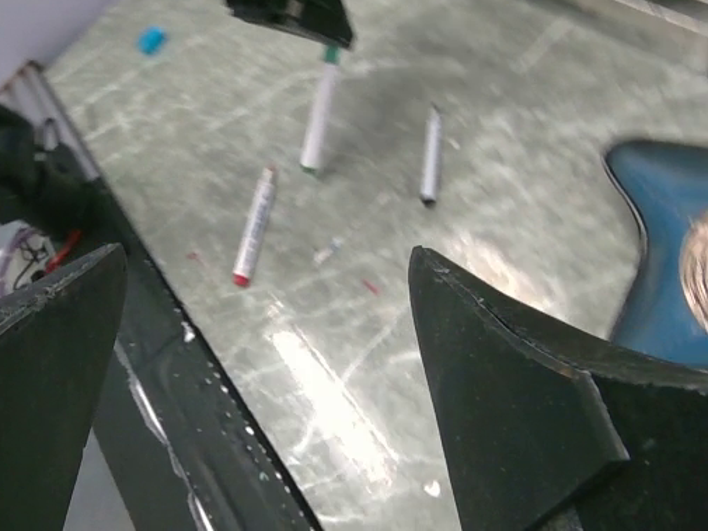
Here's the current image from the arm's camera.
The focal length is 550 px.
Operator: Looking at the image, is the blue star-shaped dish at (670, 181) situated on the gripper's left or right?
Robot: right
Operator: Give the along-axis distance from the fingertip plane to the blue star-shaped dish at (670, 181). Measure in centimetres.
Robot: 14.2
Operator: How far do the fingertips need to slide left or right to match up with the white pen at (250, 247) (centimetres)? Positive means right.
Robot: -2.5
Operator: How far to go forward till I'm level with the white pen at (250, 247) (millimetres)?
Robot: 183
